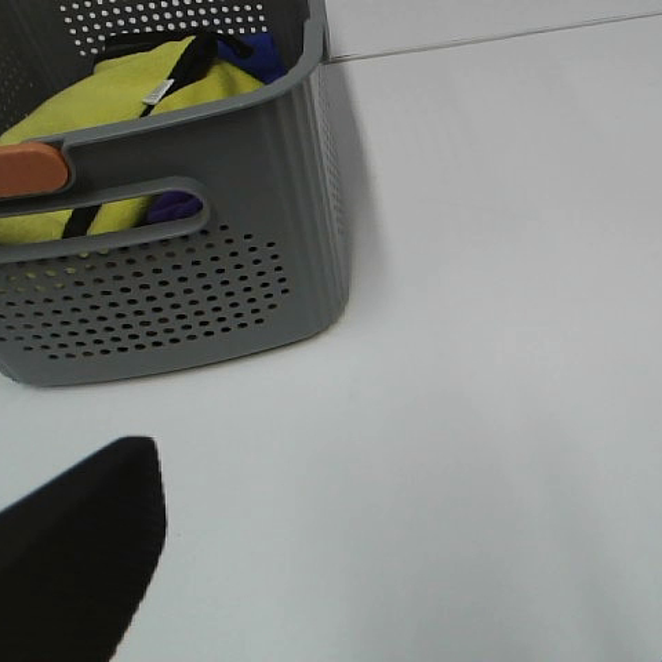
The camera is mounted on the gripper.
Input: Tell me the sideways offset of the yellow cloth near <138, 104> relative to the end effector.
Output: left by 18.5 cm
Input: After a 54 cm push forward along its pointing axis, is the end effector still shy of the yellow cloth near <138, 104>?
Output: no
Input: Report the yellow cloth near <138, 104>'s offset above or below the gripper's aim line in the gripper's frame.
Output: up by 3.3 cm
